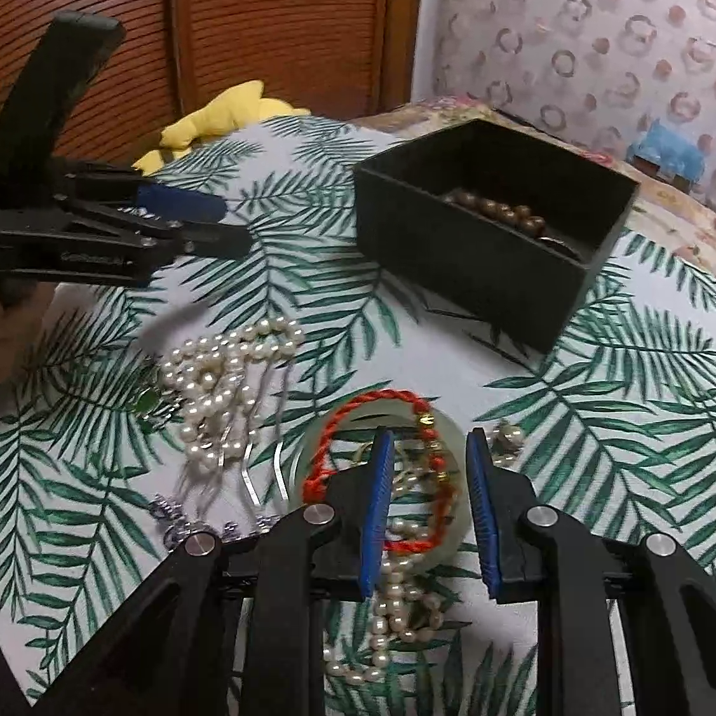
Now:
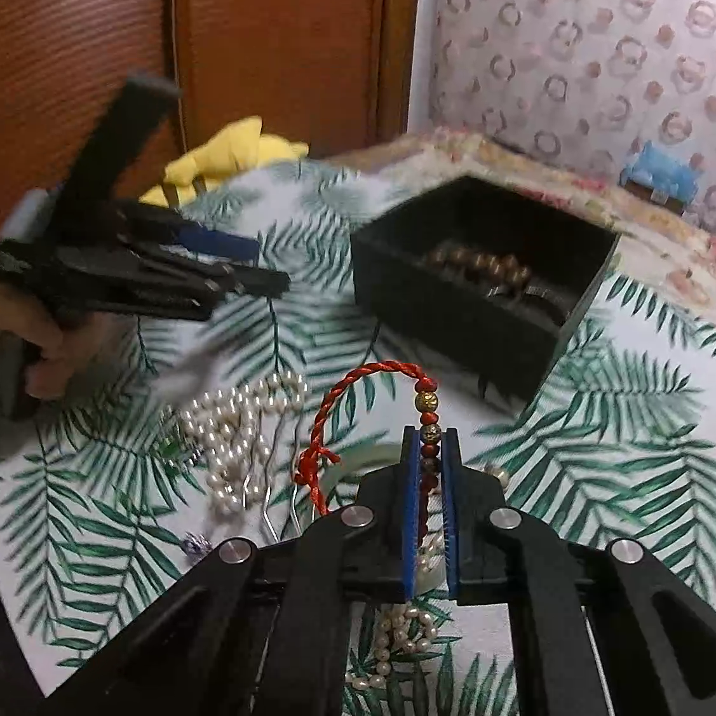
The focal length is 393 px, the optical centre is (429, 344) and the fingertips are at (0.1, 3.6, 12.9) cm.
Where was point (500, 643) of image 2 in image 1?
[517, 630]
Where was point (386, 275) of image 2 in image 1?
[392, 213]
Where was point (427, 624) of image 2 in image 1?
[431, 609]
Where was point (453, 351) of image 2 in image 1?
[463, 297]
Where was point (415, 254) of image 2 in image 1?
[425, 190]
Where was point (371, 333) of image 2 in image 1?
[373, 278]
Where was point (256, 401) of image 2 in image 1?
[242, 348]
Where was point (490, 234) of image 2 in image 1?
[499, 188]
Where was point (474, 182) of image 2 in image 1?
[485, 125]
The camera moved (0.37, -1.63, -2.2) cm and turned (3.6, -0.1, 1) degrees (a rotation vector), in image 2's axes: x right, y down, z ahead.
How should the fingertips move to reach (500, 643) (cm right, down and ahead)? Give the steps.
Same point in image 1: (517, 630)
Lens distortion: significant, but it mostly cancels in the depth
With the camera's turn undone = (517, 630) rotated by (-3.6, 0.1, -1) degrees = (528, 668)
Disparity in x = 528 - 500 = 28 px
Pixels from centre = 528 - 429 = 99 px
Depth = (focal length * move right - pixels from centre * move ahead) / disparity = (393 * 0.37 - 99 * (-2.2)) / 28 = (145.41 - (-217.8)) / 28 = 363.21 / 28 = 13.0 cm
Right of the camera: about 3.0 cm
Down from the camera: about 12.8 cm
Offset = (right, down, depth) - fingertips = (3.0, 12.8, 13.0) - (0.1, 3.6, 12.9) = (2.9, 9.2, 0.1) cm
Between the fingers? no
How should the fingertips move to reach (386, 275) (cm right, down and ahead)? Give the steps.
Same point in image 1: (392, 213)
Lens distortion: too large to triangulate
Estimated depth: about 21.3 cm
Right of the camera = (x - centre x) * depth / focal length = (386 - 429) * 21.3 / 393 = -2.3 cm
Down from the camera = (y - centre y) * depth / focal length = (275 - 344) * 21.3 / 393 = -3.7 cm
Offset = (right, down, depth) - fingertips = (-2.3, -3.7, 21.3) - (0.1, 3.6, 12.9) = (-2.4, -7.3, 8.4) cm
Between the fingers? no
